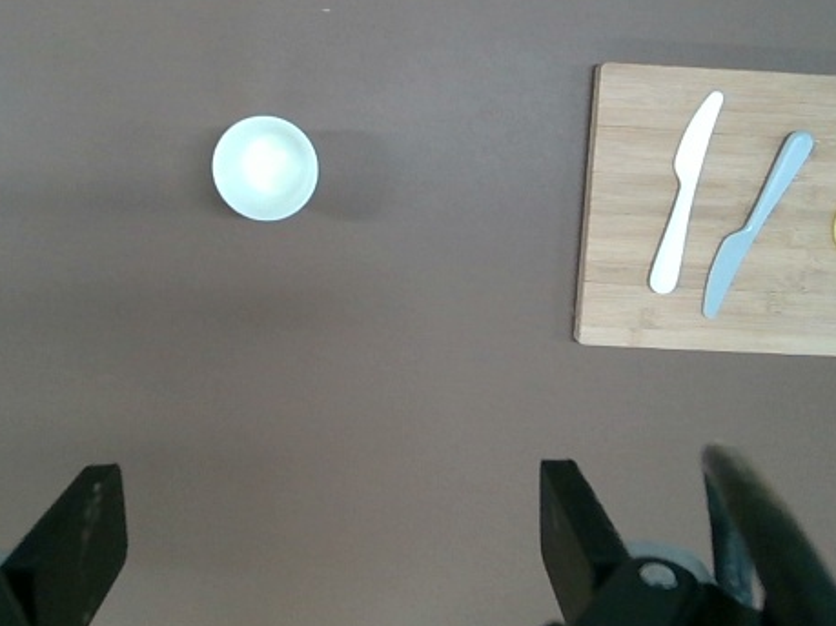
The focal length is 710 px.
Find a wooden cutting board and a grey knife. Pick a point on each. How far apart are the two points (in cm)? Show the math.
Wooden cutting board: pixel (765, 304), depth ≈ 60.0 cm
Grey knife: pixel (756, 222), depth ≈ 59.1 cm
Difference in the image plane ≈ 7.2 cm
Depth difference = 60.0 - 59.1 = 0.9 cm
Total distance = √(difference in the image plane² + depth difference²) = √(7.2² + 0.9²) = 7.3 cm
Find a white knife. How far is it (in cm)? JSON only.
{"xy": [683, 219], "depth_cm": 58.8}
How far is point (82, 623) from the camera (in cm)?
12.6
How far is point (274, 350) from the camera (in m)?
0.608
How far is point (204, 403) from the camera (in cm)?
61.2
